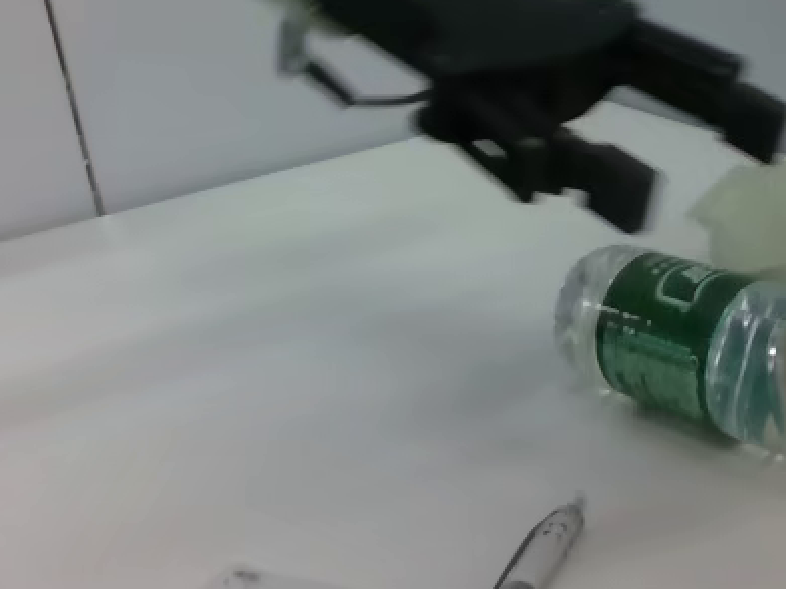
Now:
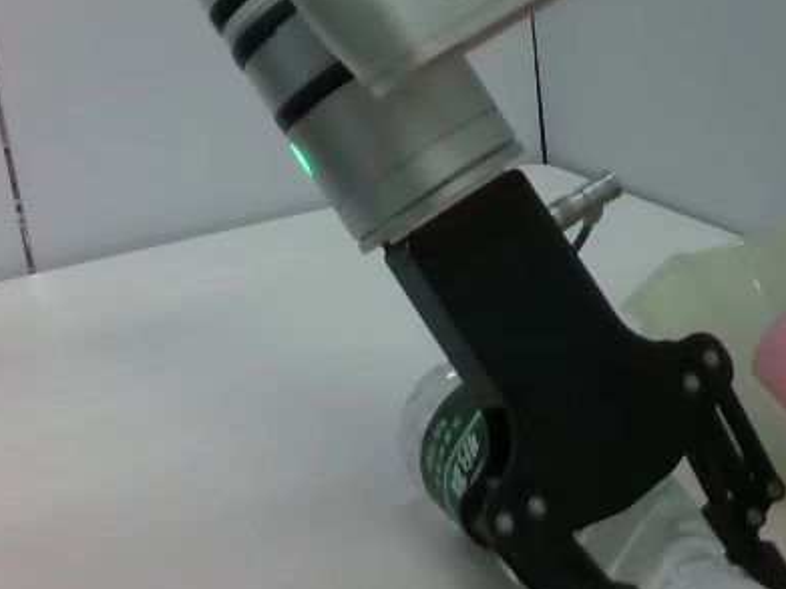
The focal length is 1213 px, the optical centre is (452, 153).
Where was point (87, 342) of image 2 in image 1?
[162, 276]
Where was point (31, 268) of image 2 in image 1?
[99, 210]
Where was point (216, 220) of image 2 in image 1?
[273, 160]
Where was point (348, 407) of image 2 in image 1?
[421, 324]
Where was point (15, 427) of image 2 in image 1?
[102, 353]
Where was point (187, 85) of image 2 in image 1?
[241, 29]
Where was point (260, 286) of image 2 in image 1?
[323, 219]
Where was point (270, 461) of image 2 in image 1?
[351, 374]
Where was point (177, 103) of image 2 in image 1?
[232, 47]
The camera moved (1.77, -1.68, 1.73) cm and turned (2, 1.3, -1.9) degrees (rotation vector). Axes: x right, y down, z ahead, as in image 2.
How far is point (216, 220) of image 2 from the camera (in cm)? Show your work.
Same point in image 1: (273, 160)
Lens distortion: small
Without the rotation = (273, 160) rotated by (-2, -1.3, 1.9) degrees = (244, 196)
Disparity in x = 244 - 216 = 28 px
Pixels from centre = 244 - 452 = -208 px
Depth = (focal length * move right - pixels from centre * move ahead) / disparity = (1213 * 1.77 - (-208) * 1.73) / 28 = (2147.01 - (-359.84)) / 28 = 2506.85 / 28 = 89.5 cm
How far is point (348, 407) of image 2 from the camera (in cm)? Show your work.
Same point in image 1: (421, 324)
Lens distortion: small
Without the rotation = (421, 324) rotated by (-2, -1.3, 1.9) degrees = (387, 366)
Disparity in y = 366 - 407 = -41 px
Pixels from centre = 366 - 153 = 213 px
Depth = (focal length * move down - pixels from centre * move ahead) / disparity = (1213 * (-1.68) - 213 * 1.73) / (-41) = (-2037.84 - 368.49) / (-41) = -2406.33 / (-41) = 58.7 cm
